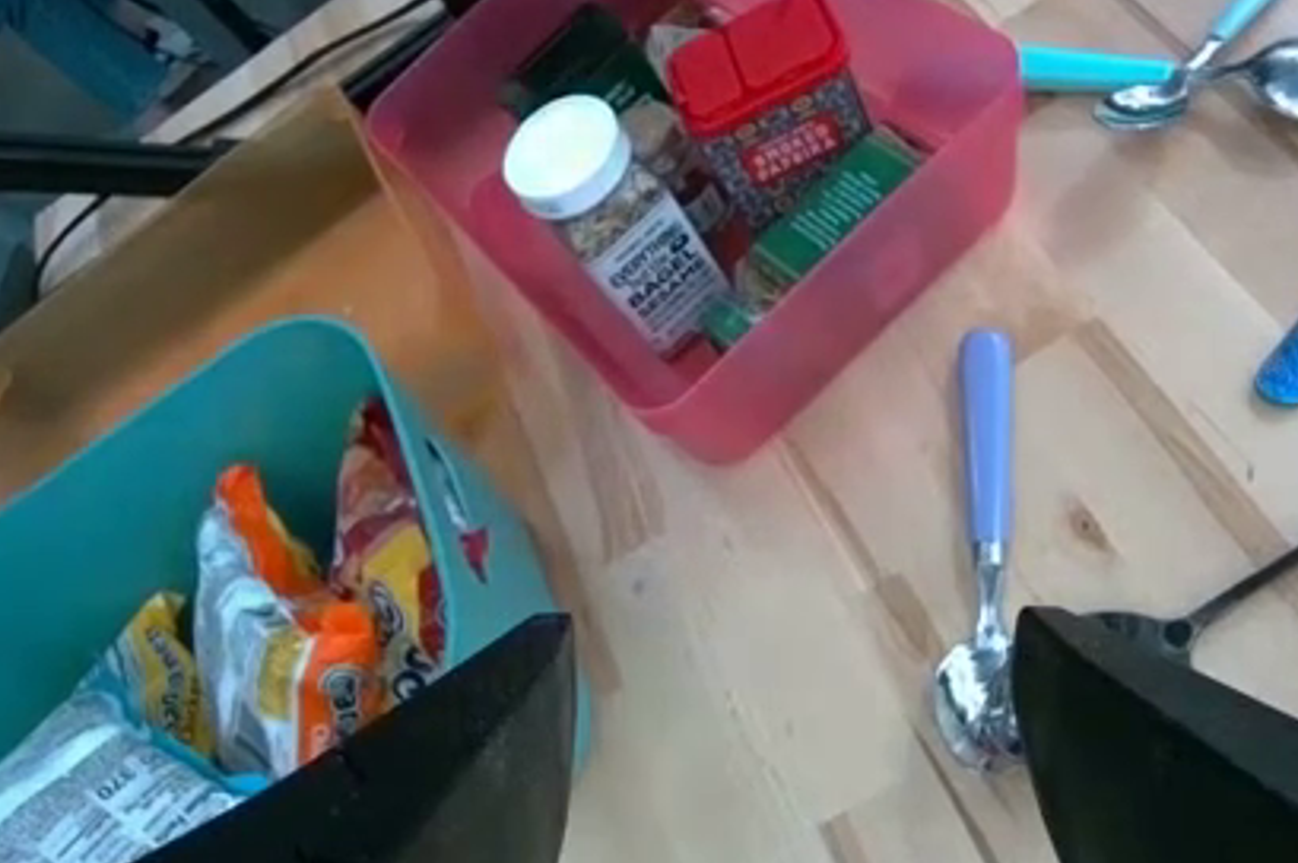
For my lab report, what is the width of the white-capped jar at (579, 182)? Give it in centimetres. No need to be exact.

About 4 centimetres

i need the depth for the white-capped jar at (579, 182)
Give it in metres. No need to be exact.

About 0.35 metres

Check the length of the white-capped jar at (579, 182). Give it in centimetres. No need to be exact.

About 10 centimetres

